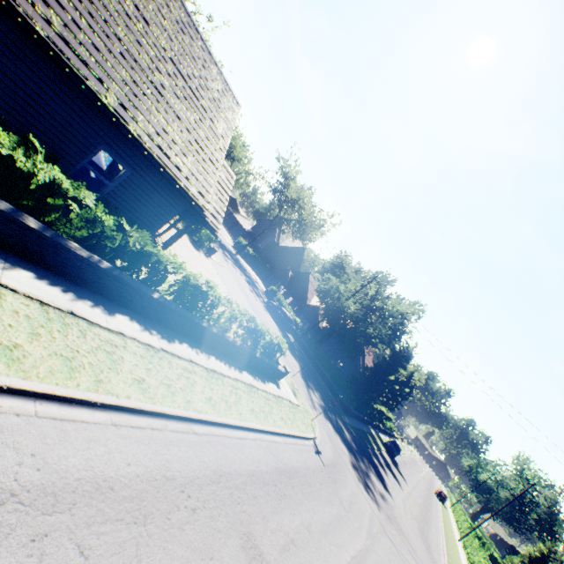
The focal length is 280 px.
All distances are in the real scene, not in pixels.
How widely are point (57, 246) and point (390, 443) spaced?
42.2 m

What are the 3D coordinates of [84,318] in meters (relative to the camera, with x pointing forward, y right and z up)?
(6.50, -4.56, -0.84)

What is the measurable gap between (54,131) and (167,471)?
8.93 metres

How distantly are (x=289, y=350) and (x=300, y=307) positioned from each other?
2224 cm

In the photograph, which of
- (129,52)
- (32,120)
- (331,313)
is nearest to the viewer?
(32,120)

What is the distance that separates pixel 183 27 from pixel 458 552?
4747 centimetres

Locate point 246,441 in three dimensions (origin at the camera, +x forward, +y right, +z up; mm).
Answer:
(9039, -1144, -5127)

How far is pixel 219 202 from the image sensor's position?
12.2 meters

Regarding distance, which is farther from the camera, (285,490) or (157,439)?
(285,490)

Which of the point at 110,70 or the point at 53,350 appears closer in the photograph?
the point at 53,350

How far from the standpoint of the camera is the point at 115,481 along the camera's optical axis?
15.4ft

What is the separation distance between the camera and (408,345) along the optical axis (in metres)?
31.6

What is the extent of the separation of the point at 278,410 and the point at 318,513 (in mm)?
4134

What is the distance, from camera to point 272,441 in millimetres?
10648

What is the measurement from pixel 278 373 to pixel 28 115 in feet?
46.9

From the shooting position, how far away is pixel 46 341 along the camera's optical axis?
207 inches

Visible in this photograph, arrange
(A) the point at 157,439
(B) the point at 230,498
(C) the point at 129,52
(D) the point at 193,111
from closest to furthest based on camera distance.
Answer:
(A) the point at 157,439, (B) the point at 230,498, (C) the point at 129,52, (D) the point at 193,111

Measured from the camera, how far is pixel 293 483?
981cm

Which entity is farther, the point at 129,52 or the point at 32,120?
the point at 129,52

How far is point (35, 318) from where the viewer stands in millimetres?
5391

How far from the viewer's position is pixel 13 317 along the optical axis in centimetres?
502

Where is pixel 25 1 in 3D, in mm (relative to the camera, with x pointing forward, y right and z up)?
(6078, -5518, 6050)

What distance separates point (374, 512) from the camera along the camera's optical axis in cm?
1504
